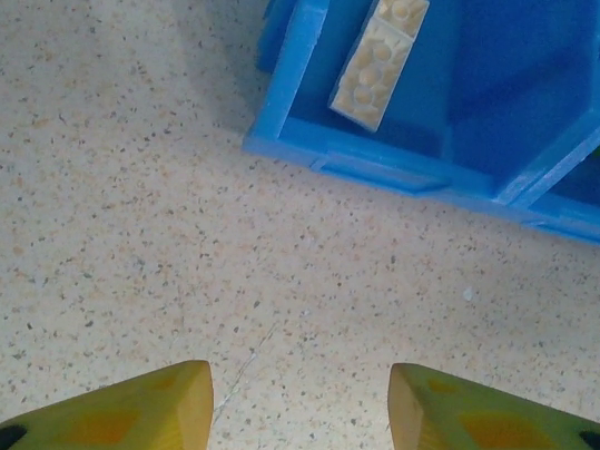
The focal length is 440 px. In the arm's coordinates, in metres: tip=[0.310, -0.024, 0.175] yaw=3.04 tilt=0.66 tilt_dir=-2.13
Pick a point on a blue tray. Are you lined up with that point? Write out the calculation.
Blue tray: pixel (512, 88)
Spot straight below the gripper: (209, 316)
Error right in the picture ≈ 0.164 m
Error up in the picture ≈ 0.131 m
Picture right, in the arm's axes = (cos(yaw), sin(yaw)) = (cos(3.04), sin(3.04)) = (-0.995, 0.101)
Picture up, in the arm's axes = (-sin(yaw), cos(yaw)) = (-0.101, -0.995)
Move = error right × picture right + error up × picture up = 0.164 × (-0.995, 0.101) + 0.131 × (-0.101, -0.995) = (-0.176, -0.114) m
Target = tip + move = (0.310, -0.024) + (-0.176, -0.114) = (0.134, -0.138) m
Distance to move = √((-0.176)² + (-0.114)²) = 0.210 m
Lined up (within 0.02 m)? 0.210 ≥ 0.02, so no
